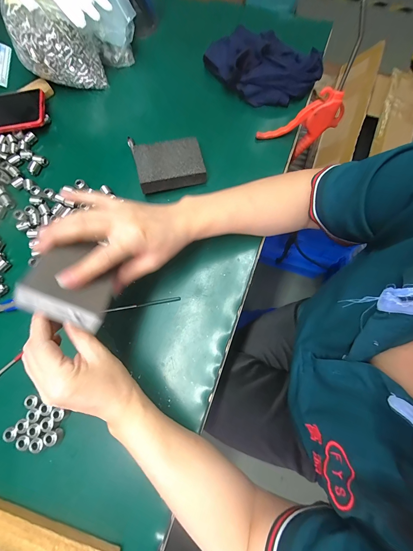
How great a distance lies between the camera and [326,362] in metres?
0.251

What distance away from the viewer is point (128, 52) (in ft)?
1.465

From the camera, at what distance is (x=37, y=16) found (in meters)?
0.371

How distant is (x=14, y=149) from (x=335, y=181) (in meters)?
0.474

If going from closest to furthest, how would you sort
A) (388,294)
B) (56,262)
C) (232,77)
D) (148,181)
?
1. (388,294)
2. (56,262)
3. (148,181)
4. (232,77)

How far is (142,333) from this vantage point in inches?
13.62

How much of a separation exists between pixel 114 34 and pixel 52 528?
26.99 inches

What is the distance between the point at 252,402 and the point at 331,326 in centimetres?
18.7

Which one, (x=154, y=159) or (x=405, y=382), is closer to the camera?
(x=405, y=382)

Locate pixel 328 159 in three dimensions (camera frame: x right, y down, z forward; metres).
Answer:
(0.279, -0.265, 0.595)

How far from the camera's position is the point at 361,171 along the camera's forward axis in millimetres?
274

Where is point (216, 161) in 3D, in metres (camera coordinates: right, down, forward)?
(0.018, -0.214, 0.486)

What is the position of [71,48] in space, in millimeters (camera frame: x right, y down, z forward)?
(-206, -347, 397)

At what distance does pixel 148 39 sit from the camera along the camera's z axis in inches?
18.33

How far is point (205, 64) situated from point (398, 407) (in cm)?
53.2

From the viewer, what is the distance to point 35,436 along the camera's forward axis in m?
0.299

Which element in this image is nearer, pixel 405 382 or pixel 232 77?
pixel 405 382

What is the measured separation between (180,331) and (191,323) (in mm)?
18

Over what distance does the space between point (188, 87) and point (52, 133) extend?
0.248 meters

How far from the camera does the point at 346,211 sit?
0.905 ft

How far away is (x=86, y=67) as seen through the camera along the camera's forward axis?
0.422 metres

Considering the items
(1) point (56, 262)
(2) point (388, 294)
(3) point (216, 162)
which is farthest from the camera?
(3) point (216, 162)

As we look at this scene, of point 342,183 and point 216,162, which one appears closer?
point 342,183
